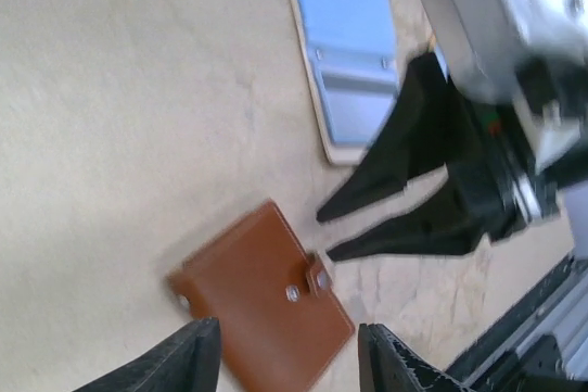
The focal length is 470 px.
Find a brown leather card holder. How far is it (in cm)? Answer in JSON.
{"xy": [250, 282], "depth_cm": 25.6}
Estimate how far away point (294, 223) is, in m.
0.308
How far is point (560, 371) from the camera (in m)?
0.500
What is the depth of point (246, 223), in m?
0.261
